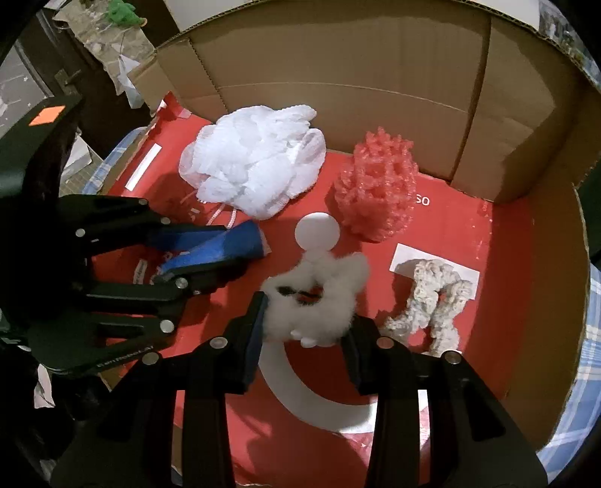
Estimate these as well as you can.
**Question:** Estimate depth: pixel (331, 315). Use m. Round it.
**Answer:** It's 0.09 metres away.

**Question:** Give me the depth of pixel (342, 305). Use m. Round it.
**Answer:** Estimated at 0.09 metres.

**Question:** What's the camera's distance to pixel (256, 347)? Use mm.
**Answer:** It's about 84 millimetres away.

